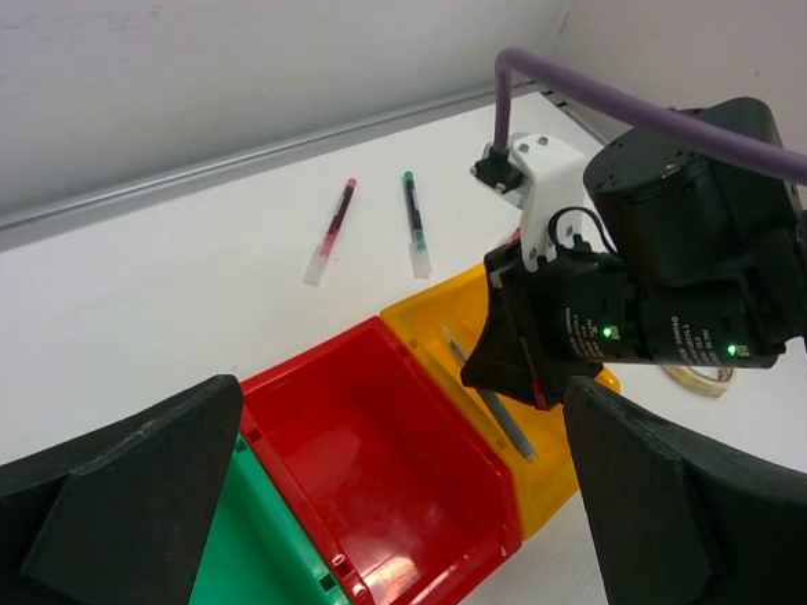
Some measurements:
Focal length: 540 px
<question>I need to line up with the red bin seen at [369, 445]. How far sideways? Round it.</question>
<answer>left 3 cm</answer>
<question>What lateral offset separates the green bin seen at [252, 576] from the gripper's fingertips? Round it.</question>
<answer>left 10 cm</answer>
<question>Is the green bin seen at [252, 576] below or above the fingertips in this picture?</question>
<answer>below</answer>
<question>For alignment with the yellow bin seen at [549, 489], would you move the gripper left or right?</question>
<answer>right</answer>
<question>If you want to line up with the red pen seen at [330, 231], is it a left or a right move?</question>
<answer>left</answer>
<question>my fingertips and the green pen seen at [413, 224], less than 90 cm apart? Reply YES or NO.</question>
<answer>YES</answer>
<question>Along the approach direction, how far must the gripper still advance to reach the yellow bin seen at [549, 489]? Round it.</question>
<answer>7 cm</answer>
